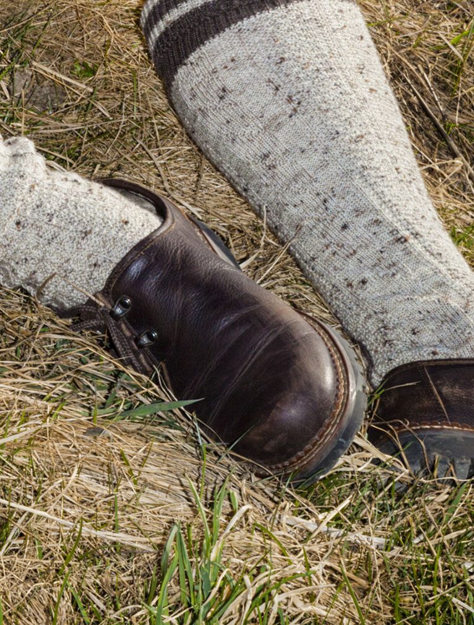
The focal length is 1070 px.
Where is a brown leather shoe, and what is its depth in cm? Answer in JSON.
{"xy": [231, 348], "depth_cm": 71.4}
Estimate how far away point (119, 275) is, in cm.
73.8
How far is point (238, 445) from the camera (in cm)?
71.9
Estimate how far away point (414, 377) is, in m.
0.751
